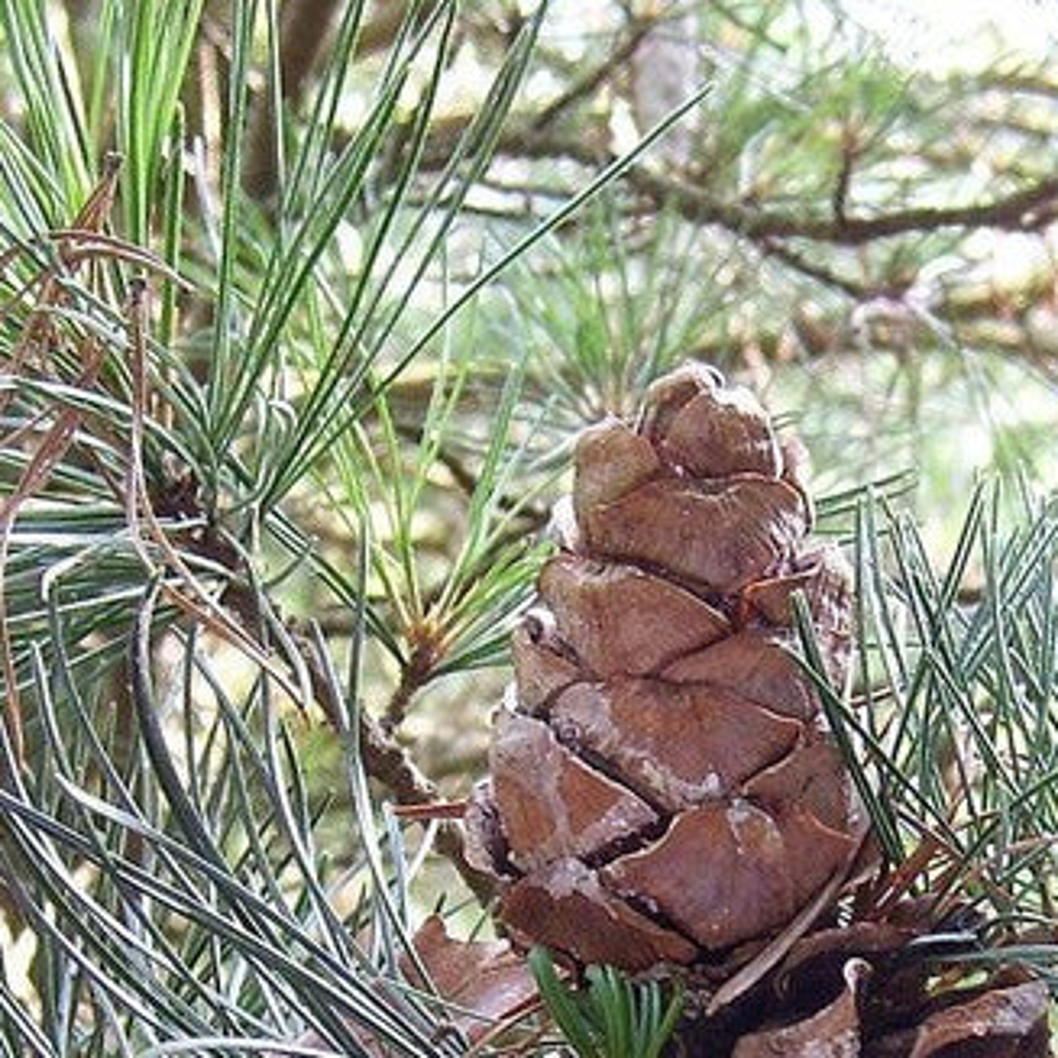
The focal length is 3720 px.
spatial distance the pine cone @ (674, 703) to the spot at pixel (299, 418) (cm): 9.2
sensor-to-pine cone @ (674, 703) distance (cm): 38.6
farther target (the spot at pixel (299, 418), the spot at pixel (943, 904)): spot at pixel (299, 418)
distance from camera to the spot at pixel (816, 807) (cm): 38.5
